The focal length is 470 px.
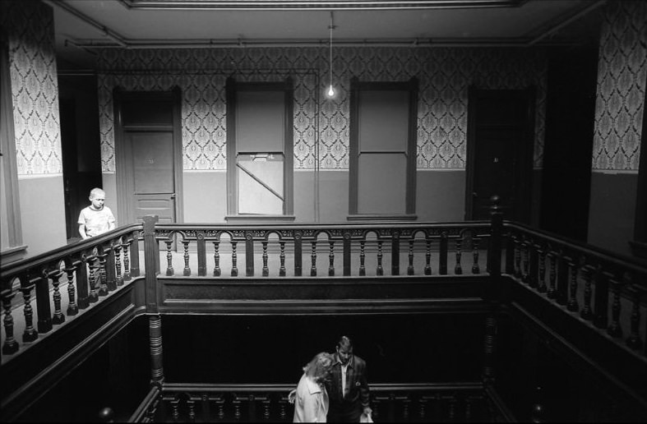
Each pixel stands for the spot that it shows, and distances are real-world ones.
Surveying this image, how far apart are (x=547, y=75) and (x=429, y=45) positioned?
6.94ft

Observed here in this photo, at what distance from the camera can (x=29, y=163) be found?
5297 mm

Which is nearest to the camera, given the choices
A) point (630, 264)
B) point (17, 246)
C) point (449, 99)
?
point (630, 264)

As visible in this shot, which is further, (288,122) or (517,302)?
(288,122)

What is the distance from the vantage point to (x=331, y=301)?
18.4ft

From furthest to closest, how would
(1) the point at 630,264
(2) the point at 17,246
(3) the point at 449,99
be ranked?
(3) the point at 449,99 > (2) the point at 17,246 > (1) the point at 630,264

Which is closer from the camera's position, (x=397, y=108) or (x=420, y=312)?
(x=420, y=312)

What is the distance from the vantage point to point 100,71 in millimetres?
8000

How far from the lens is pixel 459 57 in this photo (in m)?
7.93

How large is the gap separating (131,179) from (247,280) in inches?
150

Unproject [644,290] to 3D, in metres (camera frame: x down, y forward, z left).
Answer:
(0.56, 3.36, -2.28)

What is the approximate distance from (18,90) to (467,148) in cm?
644

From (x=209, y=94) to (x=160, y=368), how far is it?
4.50m

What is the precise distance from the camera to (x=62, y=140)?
1035 cm

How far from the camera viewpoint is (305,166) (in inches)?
318

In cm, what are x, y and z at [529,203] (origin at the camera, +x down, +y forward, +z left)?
(-15, 806, -352)

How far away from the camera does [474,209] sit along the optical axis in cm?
818

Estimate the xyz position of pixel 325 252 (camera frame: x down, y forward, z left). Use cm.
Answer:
(64, 743, -3)

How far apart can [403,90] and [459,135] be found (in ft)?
3.99

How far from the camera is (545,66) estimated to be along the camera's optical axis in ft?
26.0

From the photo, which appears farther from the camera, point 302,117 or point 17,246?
point 302,117

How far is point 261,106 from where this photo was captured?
7992 mm

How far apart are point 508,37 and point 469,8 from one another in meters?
1.75
